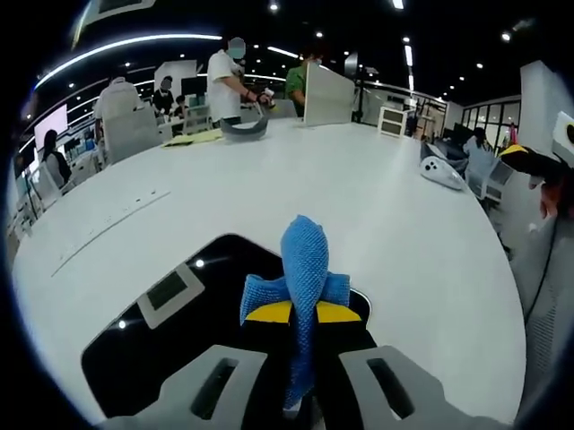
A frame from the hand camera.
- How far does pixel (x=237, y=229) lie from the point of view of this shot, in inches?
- Approximately 8.0 inches
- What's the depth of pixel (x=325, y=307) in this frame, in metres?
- Approximately 0.096 metres
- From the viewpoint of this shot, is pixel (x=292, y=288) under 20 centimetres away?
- Yes
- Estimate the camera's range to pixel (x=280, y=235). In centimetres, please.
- Approximately 20.1 centimetres
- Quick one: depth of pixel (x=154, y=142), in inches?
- Approximately 42.0 inches
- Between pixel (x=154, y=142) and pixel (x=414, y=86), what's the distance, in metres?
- Approximately 6.256 metres
